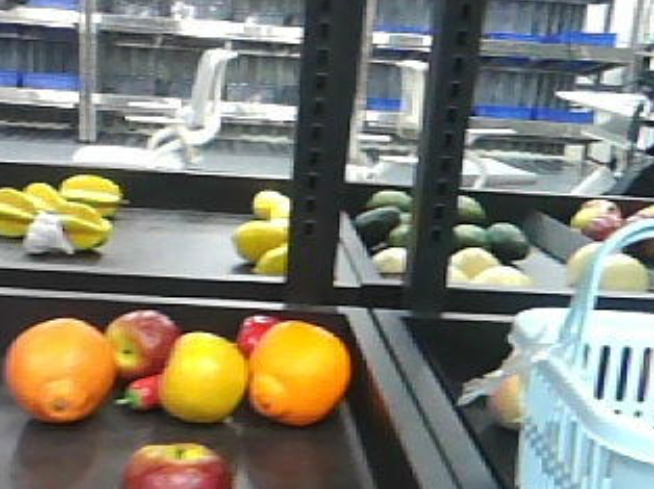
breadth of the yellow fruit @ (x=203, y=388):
7 centimetres
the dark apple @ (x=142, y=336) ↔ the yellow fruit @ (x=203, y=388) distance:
11 centimetres
